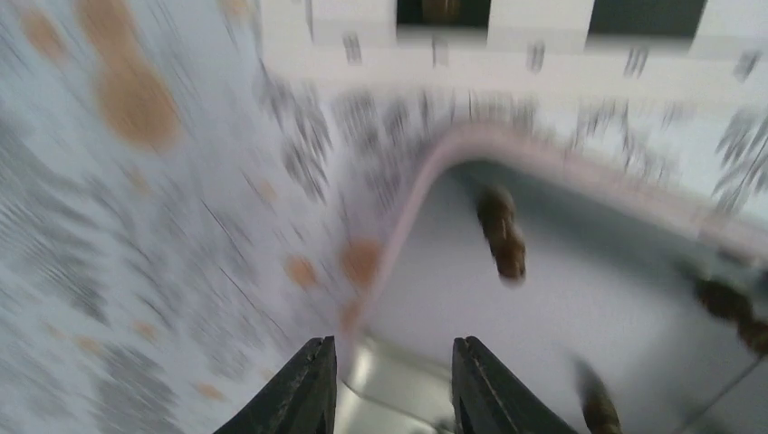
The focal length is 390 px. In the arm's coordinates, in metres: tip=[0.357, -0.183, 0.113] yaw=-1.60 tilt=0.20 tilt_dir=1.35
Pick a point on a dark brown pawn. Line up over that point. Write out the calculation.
Dark brown pawn: pixel (726, 303)
Where the gripper would land: (434, 205)
Offset right in the picture ~ 0.126 m
Offset up in the picture ~ -0.033 m
Picture right, in the arm's axes = (cos(yaw), sin(yaw)) = (cos(-1.60), sin(-1.60)) = (-0.029, -1.000)
Picture up, in the arm's axes = (-sin(yaw), cos(yaw)) = (1.000, -0.029)
Move = offset right * picture right + offset up * picture up = 0.126 * (-0.029, -1.000) + (-0.033) * (1.000, -0.029) = (-0.037, -0.125) m
Target = tip + move = (0.357, -0.183) + (-0.037, -0.125) = (0.320, -0.308) m
Distance to move = sqrt((-0.037)**2 + (-0.125)**2) = 0.130 m
Already lined up (within 0.02 m)? 0.130 >= 0.02, so no
